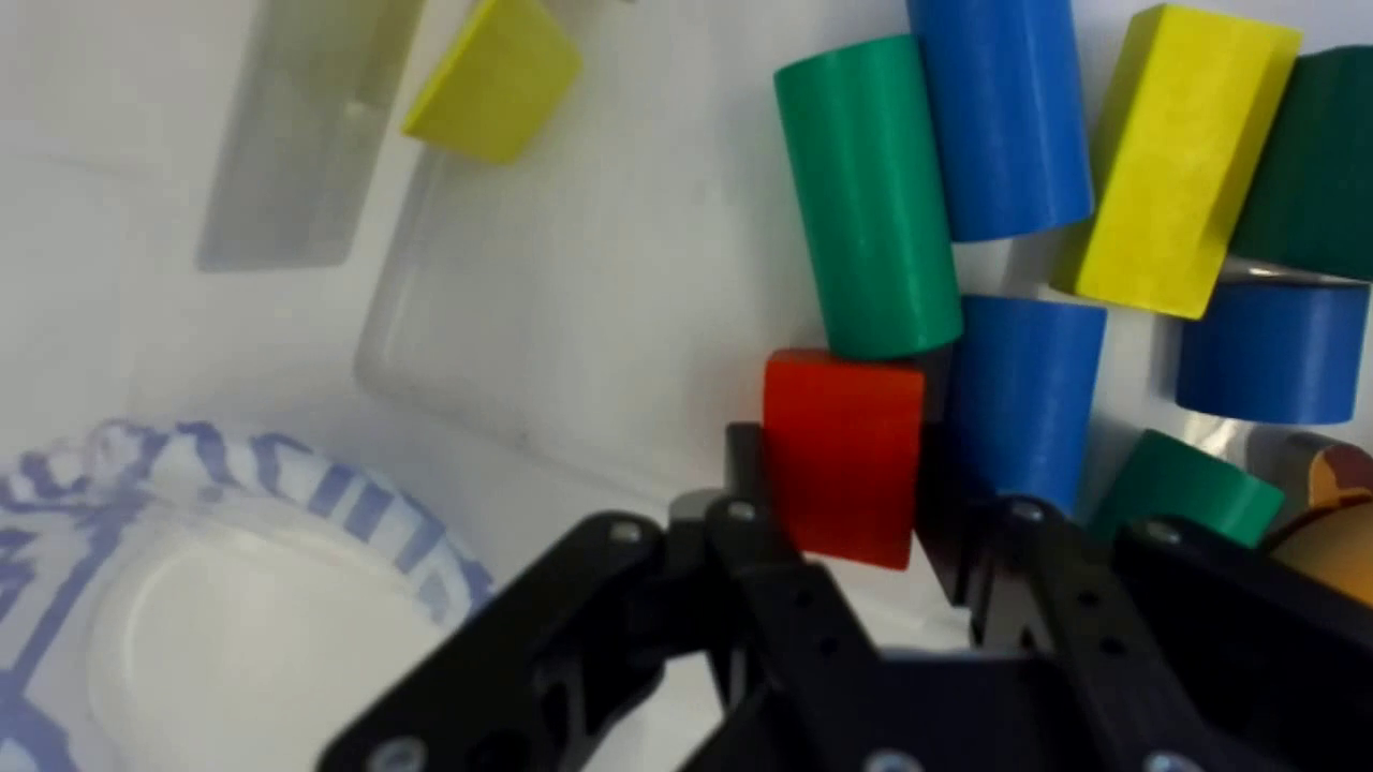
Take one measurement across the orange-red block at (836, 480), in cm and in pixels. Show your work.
Actual size ≈ 4.2 cm
Edge pixels: (830, 555), (846, 360)
Size in the image = √((846 − 830)² + (555 − 360)²) = 196 px
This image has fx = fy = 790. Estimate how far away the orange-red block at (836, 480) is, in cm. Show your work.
Depth = focal length × actual size / size in the image = 790 × 4.2 / 196 = 16.9 cm
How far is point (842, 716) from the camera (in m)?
0.076
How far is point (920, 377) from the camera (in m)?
0.155
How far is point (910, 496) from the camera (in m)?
0.160
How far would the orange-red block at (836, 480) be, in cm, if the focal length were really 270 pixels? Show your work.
Depth = focal length × actual size / size in the image = 270 × 4.2 / 196 = 5.8 cm
